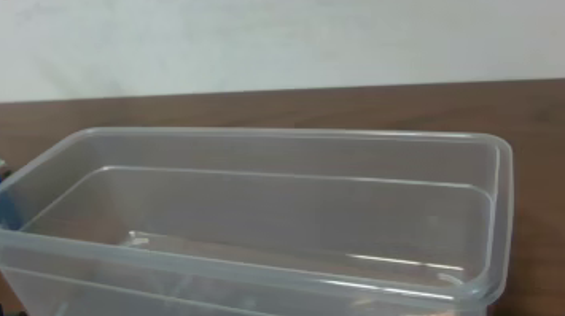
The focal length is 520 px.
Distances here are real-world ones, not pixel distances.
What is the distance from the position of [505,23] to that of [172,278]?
17.93 inches

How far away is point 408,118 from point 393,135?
242 mm

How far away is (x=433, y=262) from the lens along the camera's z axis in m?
0.341

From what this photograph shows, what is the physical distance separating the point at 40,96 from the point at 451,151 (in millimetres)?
729

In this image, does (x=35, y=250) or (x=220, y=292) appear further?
(x=35, y=250)

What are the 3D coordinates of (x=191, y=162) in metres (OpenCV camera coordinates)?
(-0.065, 0.004, 0.373)

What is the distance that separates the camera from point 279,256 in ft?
1.247

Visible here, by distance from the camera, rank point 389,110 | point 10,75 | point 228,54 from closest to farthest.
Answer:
1. point 389,110
2. point 228,54
3. point 10,75

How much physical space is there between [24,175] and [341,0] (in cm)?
38.5

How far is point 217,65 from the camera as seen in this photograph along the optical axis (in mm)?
688

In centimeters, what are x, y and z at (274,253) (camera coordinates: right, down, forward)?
(-0.6, 7.1, 38.5)

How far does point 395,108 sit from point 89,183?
32.2 centimetres

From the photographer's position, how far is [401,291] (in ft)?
0.651

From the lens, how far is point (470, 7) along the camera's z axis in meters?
0.545

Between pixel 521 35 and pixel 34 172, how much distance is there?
485mm

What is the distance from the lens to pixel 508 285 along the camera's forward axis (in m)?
0.317

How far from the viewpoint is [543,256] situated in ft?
1.090

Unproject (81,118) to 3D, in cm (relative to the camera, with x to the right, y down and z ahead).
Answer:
(-27.7, -5.5, 72.0)

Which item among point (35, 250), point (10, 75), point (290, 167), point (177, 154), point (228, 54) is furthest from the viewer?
point (10, 75)

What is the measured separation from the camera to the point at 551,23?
52.8 centimetres

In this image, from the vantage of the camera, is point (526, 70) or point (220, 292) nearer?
point (220, 292)

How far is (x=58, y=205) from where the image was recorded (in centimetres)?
38.7

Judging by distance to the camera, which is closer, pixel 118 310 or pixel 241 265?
pixel 241 265
